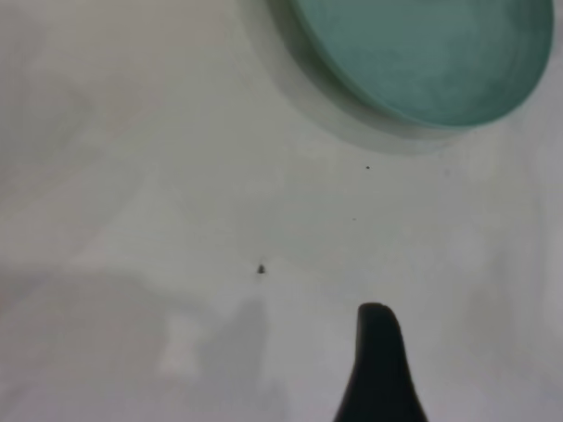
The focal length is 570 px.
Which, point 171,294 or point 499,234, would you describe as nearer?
point 171,294

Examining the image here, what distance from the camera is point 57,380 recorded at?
0.921ft

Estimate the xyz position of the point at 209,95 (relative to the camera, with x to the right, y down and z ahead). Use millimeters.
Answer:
(-42, -67, 329)

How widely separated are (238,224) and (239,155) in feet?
0.134

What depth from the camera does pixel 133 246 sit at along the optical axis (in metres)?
0.305

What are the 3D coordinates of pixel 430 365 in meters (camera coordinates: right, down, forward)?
(0.095, 0.099, 0.363)

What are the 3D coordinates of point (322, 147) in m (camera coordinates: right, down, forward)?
(0.025, -0.040, 0.353)

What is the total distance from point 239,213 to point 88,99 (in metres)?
0.101

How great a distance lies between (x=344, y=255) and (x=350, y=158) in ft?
0.204

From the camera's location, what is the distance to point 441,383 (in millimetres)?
365

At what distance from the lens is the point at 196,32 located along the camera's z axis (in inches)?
13.04

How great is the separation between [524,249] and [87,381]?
30.4 centimetres

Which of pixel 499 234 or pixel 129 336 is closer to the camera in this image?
pixel 129 336

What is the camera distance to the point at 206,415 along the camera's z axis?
30.6 centimetres

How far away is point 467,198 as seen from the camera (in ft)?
1.291

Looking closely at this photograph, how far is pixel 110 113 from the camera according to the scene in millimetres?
307

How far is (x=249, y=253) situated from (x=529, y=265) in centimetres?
21.5

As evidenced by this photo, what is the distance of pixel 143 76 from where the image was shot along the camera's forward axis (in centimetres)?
31.7

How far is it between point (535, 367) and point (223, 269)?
24.0 centimetres

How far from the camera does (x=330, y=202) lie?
1.148ft
